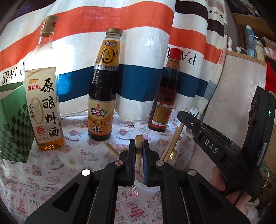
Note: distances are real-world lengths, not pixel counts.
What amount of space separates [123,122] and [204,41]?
1.170 feet

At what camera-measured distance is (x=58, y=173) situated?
6.42 inches

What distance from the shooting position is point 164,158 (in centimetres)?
25.6

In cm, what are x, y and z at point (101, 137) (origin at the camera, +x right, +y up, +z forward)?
(-8.1, -5.2, 22.7)

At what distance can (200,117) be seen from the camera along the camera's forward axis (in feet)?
1.16

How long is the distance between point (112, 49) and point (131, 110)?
0.396 ft

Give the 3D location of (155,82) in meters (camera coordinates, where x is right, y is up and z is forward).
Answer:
(0.034, 0.061, 0.190)

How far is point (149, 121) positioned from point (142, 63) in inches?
7.96

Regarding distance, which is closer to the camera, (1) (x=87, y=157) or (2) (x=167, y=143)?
(1) (x=87, y=157)

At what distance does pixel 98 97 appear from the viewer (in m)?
0.19

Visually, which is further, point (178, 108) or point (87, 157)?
point (178, 108)

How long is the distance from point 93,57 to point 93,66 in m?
0.02

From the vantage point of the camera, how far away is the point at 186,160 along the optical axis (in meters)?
0.39

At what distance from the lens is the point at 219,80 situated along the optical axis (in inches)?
10.66

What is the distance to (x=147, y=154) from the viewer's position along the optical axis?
0.09 metres

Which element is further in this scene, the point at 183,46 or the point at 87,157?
the point at 183,46

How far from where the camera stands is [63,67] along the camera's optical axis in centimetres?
15.4
